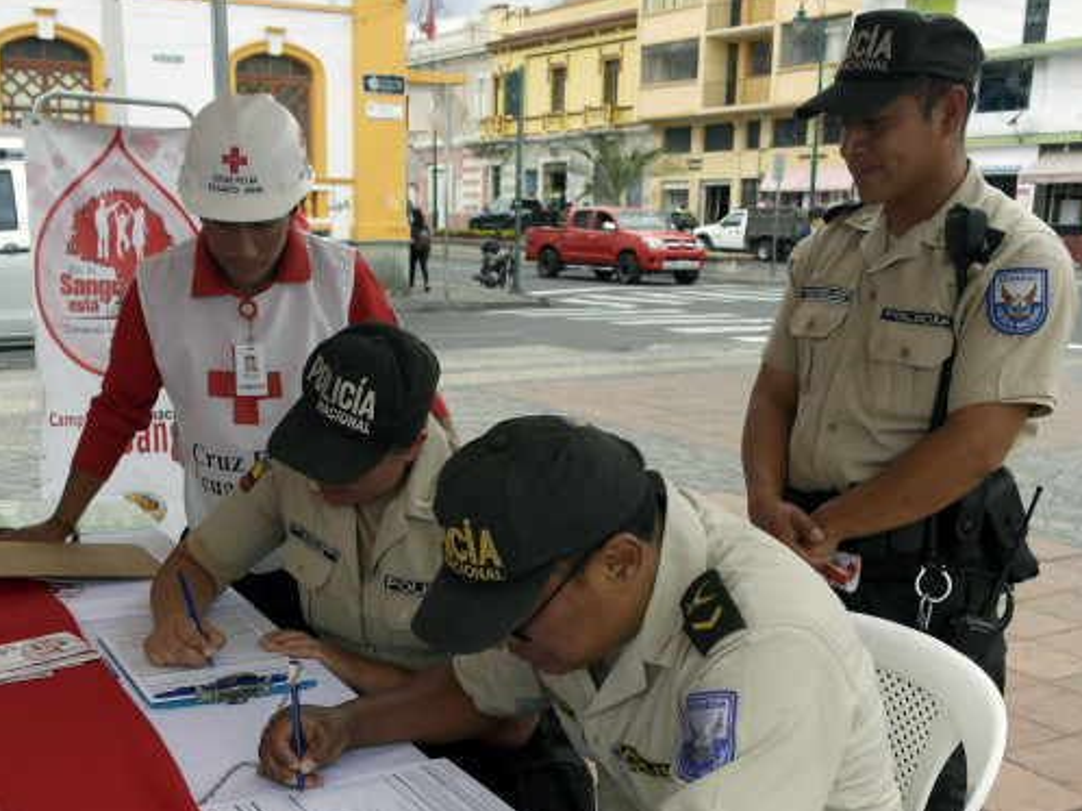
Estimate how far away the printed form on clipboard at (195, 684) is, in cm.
188.4
